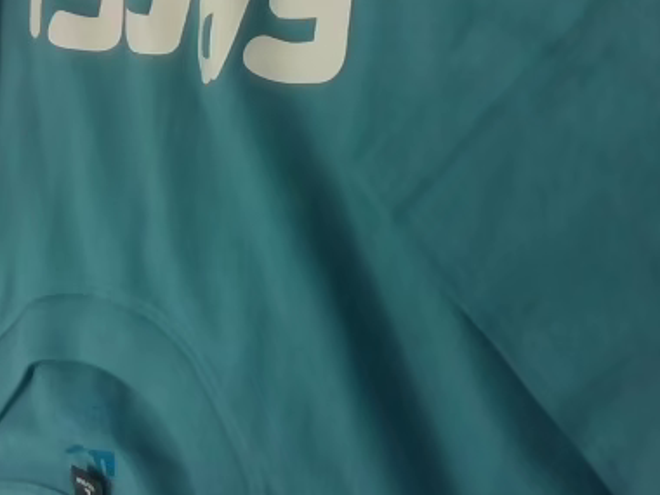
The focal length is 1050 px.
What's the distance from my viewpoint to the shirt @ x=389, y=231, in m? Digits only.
0.273

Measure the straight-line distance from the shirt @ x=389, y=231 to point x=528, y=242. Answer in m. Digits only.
0.039

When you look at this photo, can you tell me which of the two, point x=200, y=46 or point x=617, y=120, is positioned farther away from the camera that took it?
point x=200, y=46

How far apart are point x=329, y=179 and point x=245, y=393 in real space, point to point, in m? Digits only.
0.067

